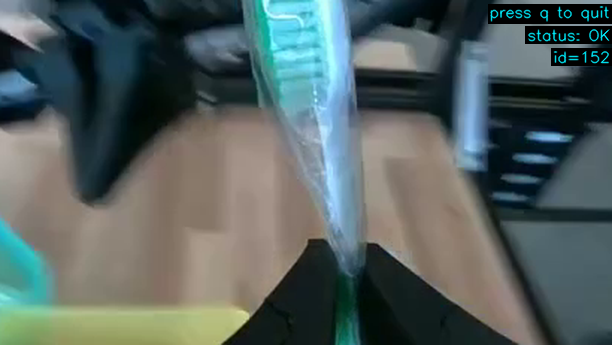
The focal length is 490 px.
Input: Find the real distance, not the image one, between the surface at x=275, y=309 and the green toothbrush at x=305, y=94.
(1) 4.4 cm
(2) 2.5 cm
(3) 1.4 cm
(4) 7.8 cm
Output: 1
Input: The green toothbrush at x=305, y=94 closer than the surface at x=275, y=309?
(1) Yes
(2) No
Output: 2
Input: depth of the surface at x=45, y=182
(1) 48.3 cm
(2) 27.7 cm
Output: 1
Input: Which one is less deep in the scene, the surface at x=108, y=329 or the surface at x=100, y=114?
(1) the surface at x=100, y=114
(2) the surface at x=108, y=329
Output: 1
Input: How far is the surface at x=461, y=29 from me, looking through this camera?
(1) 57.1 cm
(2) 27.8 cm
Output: 1
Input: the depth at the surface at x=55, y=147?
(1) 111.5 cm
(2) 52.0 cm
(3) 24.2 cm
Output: 2
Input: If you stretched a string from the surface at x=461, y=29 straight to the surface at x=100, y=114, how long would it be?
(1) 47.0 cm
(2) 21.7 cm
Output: 1
